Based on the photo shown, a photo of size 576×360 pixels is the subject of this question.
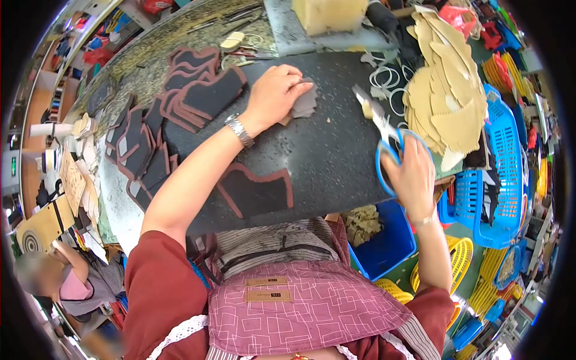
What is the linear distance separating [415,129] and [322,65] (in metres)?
0.211

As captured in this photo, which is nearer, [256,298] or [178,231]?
[256,298]

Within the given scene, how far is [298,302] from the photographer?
0.650 feet

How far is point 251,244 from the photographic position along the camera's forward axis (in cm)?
37.5

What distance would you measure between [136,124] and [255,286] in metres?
0.387

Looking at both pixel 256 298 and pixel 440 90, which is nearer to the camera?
pixel 256 298

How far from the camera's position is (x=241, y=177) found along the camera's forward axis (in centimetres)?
31.3

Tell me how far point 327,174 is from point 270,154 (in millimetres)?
103

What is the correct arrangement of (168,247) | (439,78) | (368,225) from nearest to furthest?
(168,247)
(439,78)
(368,225)

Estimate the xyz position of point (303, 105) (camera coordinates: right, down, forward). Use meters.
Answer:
(0.031, -0.129, 0.283)

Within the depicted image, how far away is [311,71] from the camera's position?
0.285m

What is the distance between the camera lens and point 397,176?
238 millimetres

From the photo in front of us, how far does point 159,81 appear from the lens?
1.037 feet

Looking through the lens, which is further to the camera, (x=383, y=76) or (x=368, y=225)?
(x=368, y=225)

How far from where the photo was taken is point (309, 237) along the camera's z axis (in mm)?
393

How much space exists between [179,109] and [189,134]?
0.052 m

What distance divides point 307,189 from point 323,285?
15.8cm

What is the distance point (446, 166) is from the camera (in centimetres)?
26.0

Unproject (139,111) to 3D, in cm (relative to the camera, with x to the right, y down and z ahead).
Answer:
(-31.1, -15.7, 28.1)

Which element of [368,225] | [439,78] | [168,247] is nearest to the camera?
[168,247]

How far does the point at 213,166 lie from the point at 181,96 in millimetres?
173

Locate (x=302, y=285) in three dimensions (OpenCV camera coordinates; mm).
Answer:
(24, 137, 226)

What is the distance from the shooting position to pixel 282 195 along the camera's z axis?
308 mm
